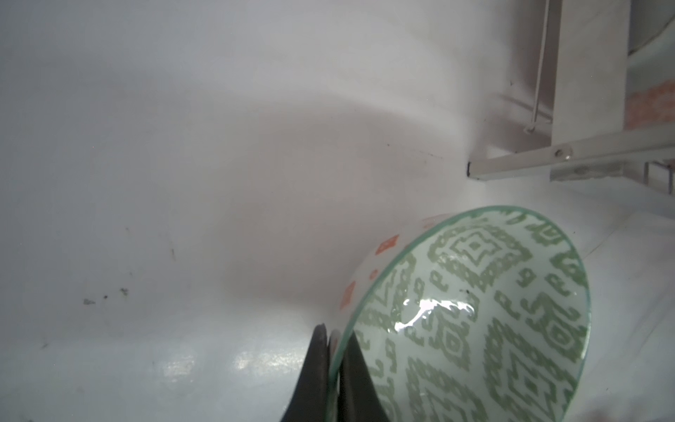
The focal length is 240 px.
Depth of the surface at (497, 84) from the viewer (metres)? The estimated depth of the surface at (497, 84) from the camera is 0.183 metres.
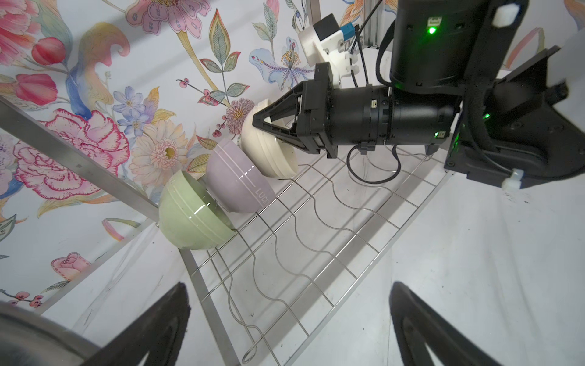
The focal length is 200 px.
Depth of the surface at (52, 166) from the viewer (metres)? The estimated depth of the surface at (52, 166) from the camera is 0.337 metres.
